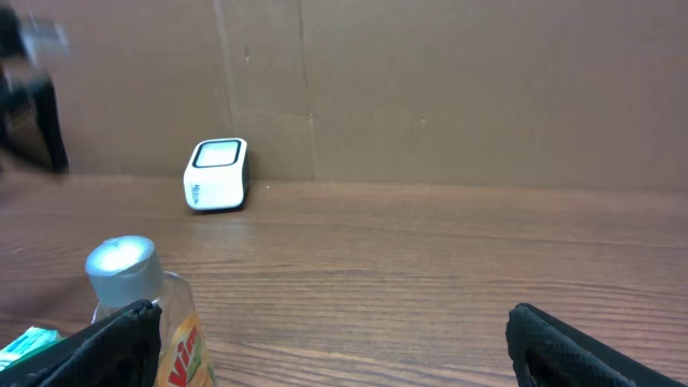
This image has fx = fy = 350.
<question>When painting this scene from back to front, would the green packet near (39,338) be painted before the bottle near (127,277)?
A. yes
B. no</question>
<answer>A</answer>
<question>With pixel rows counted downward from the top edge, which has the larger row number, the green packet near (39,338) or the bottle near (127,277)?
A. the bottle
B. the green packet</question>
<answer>B</answer>
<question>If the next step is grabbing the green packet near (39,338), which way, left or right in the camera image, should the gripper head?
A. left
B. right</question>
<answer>A</answer>
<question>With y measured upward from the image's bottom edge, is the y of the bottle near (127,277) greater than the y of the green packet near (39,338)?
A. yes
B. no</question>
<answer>A</answer>
